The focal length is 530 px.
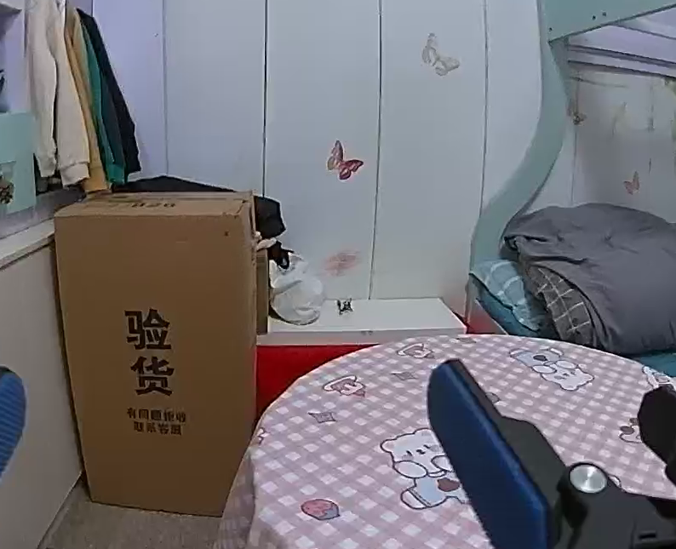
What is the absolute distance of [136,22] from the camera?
1.517m

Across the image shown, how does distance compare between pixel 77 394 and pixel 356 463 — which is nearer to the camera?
pixel 356 463

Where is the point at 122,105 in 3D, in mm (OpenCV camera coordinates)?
(-651, -520, 1449)

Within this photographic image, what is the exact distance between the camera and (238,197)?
1.286m

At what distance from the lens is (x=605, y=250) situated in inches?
57.93

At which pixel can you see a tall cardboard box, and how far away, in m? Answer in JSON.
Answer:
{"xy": [160, 345], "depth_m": 1.156}

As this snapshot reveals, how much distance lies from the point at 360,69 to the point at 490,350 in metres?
1.282

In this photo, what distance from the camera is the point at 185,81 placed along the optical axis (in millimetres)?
1662

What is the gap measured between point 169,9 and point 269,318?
1.120 metres

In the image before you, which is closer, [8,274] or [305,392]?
[305,392]

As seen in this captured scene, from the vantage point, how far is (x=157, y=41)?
1556 millimetres

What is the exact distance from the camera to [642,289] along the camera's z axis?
1300 mm

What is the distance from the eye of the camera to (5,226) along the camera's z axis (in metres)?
1.021

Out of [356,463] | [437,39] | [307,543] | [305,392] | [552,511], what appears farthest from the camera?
[437,39]

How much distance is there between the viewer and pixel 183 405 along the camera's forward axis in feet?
3.956

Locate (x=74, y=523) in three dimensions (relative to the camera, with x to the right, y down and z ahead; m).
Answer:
(-0.665, 0.698, 1.171)

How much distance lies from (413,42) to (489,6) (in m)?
0.351

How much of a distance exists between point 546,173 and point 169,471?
163.0 cm
